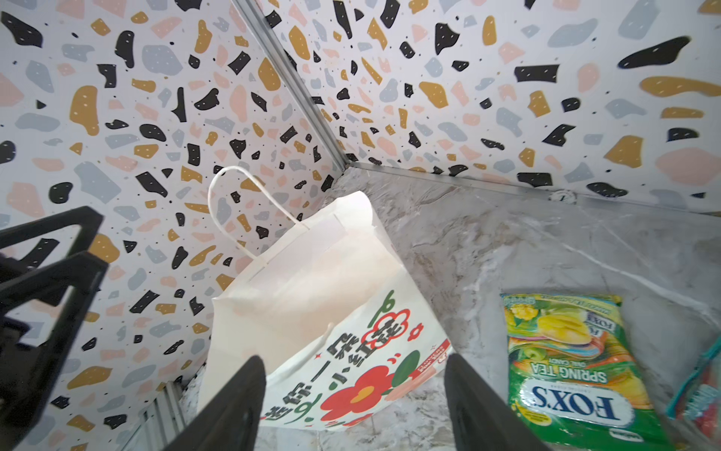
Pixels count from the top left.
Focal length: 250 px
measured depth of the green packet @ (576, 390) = 11.4 inches
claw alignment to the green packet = right 10.2 inches, then down 8.0 inches
